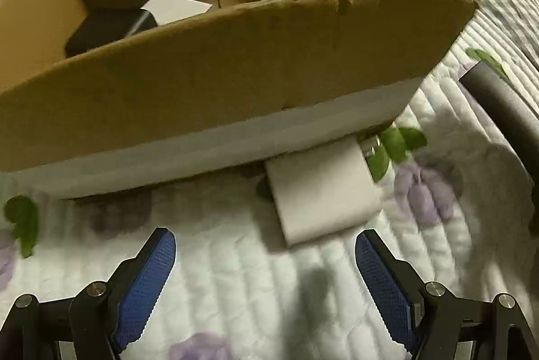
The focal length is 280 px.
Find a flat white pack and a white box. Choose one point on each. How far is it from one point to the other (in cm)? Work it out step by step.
Flat white pack: at (322, 195), depth ≈ 13.1 cm
White box: at (178, 7), depth ≈ 17.5 cm
Gap in the image plane ≈ 15.7 cm
Depth gap = 17.5 - 13.1 = 4.4 cm
Distance = √(gap in the image plane² + depth gap²) = √(15.7² + 4.4²) = 16.3 cm
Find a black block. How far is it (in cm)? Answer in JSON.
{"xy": [111, 31], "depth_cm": 14.6}
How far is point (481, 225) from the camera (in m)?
0.124
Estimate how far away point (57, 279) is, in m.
0.113
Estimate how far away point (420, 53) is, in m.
0.089
